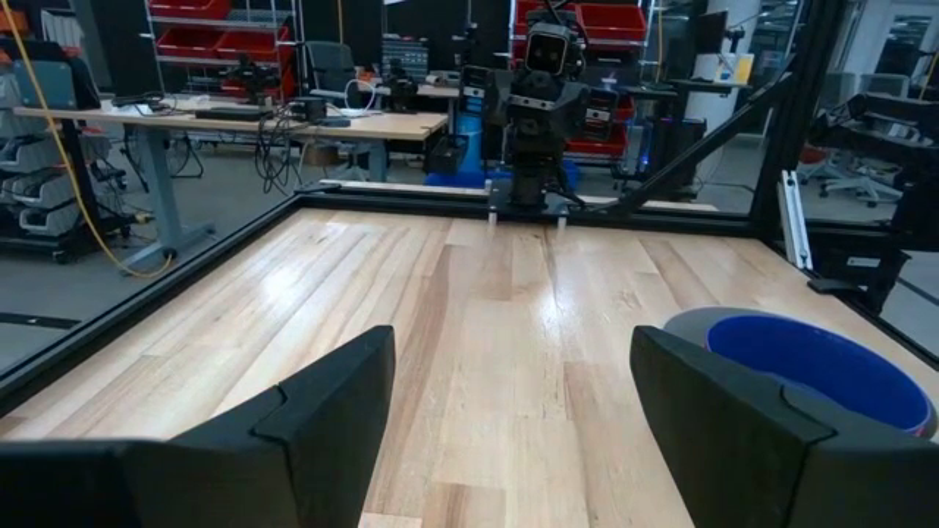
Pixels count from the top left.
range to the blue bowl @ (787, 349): 35.4 centimeters.
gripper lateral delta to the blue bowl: Right by 22.5 centimeters.
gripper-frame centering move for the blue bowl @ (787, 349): Right by 22.5 centimeters, down by 12.3 centimeters.
